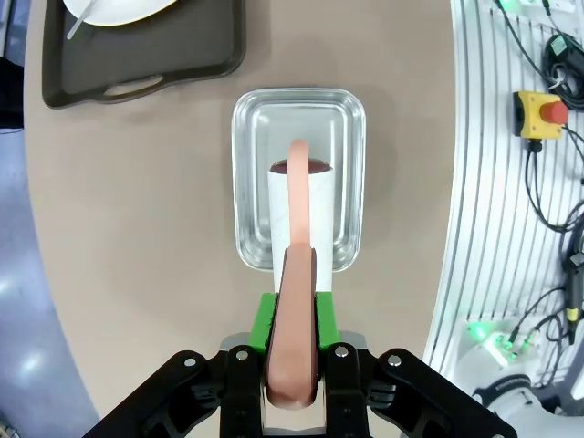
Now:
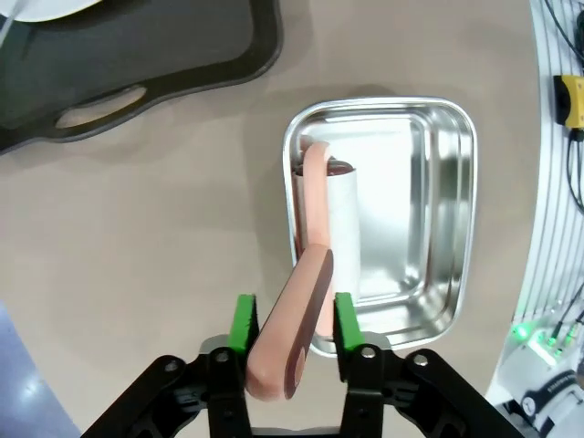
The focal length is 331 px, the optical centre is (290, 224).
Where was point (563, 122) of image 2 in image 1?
[519, 134]
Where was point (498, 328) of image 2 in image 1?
[423, 296]
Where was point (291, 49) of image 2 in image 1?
[256, 59]
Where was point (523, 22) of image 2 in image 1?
[444, 37]
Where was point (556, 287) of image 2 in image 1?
[516, 295]
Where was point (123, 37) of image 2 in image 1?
[153, 43]
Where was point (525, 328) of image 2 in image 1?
[483, 329]
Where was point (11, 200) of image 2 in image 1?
[61, 142]
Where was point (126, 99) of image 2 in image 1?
[150, 81]
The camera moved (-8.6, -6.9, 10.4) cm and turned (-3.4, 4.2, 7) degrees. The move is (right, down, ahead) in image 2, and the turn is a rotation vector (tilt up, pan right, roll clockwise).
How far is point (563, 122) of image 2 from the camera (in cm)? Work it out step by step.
Same point in image 1: (519, 134)
Lens distortion: too large to triangulate
Depth ~ 36.9 cm
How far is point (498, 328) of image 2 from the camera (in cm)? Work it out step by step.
Same point in image 1: (423, 296)
Lens distortion: too large to triangulate
Depth ~ 31.8 cm
